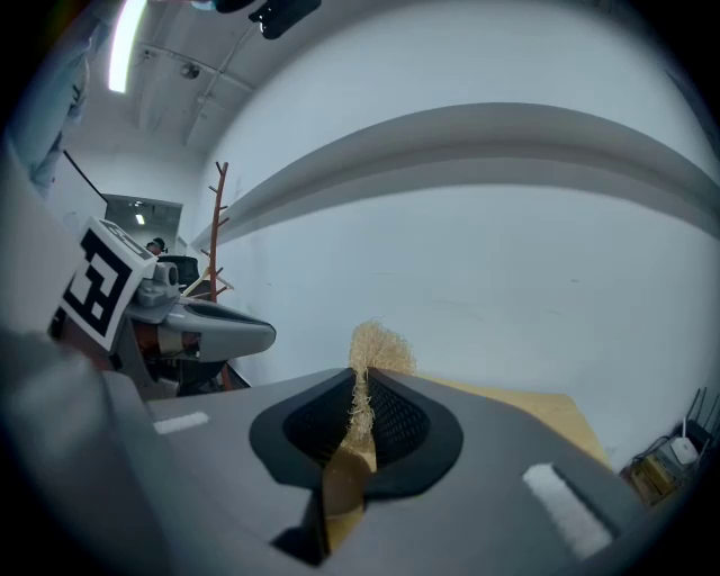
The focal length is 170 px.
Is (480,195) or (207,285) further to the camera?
(207,285)

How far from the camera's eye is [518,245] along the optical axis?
350 mm

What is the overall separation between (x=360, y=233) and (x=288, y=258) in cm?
40.9

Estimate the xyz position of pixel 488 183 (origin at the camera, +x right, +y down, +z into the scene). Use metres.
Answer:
(0.355, -0.283, 0.372)

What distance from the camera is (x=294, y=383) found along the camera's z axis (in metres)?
0.08

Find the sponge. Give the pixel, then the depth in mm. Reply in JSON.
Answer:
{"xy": [380, 344], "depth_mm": 122}

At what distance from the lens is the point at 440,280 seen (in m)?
0.46

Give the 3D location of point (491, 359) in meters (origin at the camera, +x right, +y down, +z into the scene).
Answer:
(0.361, 0.211, 0.389)

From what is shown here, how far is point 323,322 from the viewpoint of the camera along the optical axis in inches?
26.93

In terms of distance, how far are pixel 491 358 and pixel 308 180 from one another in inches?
37.58

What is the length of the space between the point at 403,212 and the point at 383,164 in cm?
20.4

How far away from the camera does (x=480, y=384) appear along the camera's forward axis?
397 millimetres

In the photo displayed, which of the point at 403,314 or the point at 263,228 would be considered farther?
the point at 263,228

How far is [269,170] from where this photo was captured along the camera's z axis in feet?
2.05

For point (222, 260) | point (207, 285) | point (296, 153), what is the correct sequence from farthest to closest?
point (222, 260) > point (207, 285) > point (296, 153)

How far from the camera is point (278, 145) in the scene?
0.60m

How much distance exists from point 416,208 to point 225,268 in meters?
1.57

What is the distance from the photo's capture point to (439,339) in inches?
18.39
